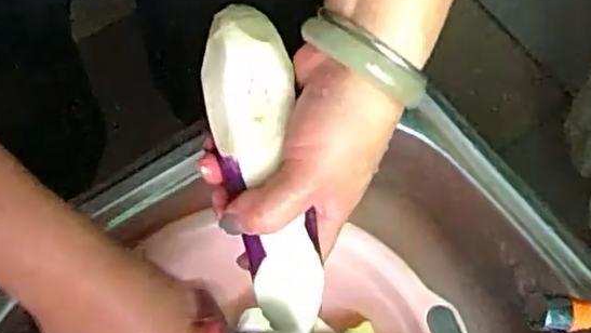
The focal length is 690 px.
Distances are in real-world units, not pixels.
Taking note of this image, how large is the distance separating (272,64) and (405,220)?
27.3 cm

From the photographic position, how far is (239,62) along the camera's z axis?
355mm

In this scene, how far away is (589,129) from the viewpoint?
3.056 feet

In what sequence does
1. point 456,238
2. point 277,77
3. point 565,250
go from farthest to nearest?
point 456,238, point 565,250, point 277,77

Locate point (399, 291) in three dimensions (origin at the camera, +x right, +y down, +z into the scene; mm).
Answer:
(76, 92, 510)

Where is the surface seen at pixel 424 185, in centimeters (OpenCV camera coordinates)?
(10.8, 1.6, 59.2)

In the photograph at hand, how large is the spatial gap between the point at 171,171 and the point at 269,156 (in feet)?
0.526

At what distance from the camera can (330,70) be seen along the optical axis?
13.27 inches

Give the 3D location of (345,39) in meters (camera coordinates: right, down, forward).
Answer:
(0.023, -0.060, 0.335)

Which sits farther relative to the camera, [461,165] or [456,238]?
[456,238]

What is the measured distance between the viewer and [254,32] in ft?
1.192

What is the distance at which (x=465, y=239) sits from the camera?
1.904 ft

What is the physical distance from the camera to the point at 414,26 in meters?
0.326

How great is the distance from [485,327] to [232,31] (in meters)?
0.340

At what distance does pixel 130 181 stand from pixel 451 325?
0.248 m

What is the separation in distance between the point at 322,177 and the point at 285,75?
0.196 feet

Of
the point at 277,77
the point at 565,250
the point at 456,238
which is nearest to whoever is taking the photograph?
the point at 277,77

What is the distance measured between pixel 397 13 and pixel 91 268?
0.196m

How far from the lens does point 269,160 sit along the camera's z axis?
35.0 centimetres

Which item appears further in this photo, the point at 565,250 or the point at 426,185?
the point at 426,185

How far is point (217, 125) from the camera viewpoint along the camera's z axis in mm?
356

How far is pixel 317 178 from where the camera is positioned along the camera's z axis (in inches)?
13.12
